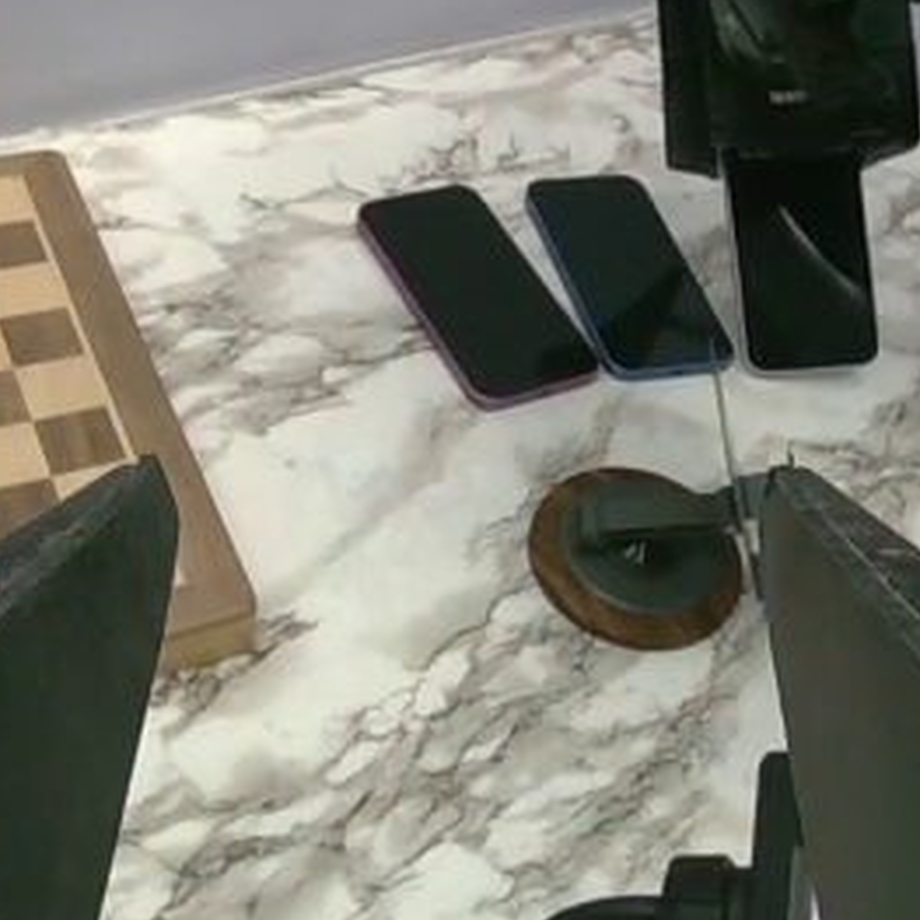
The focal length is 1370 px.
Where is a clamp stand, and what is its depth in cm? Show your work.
Pixel: (634, 557)
Edge pixels: (533, 559), (739, 559)
Size in the image = 739 − 533 = 206 px
Real size ≈ 9.0 cm
Depth = focal length × real size / size in the image = 1370 × 9.0 / 206 = 59.9 cm
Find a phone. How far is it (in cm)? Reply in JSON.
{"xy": [470, 288], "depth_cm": 68.9}
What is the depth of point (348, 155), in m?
0.761
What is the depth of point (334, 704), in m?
0.514
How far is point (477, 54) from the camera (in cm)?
86.1
